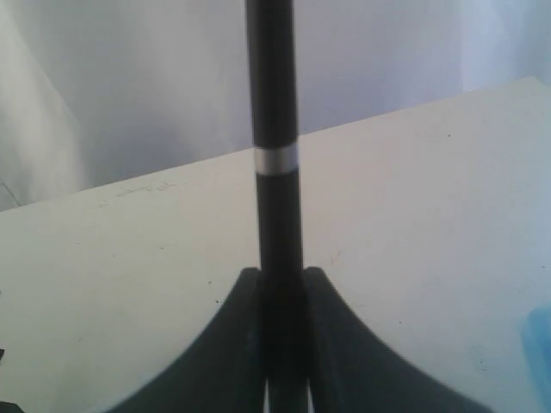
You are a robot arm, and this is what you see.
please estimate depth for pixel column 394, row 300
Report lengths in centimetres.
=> 31.6 cm.
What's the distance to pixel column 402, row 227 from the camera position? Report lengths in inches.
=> 14.4 in.
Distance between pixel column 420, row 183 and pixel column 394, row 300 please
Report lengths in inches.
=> 5.2 in.
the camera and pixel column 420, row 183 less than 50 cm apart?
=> Yes.
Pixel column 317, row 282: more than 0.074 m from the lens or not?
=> Yes.
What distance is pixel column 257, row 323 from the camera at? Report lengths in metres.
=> 0.092 m.
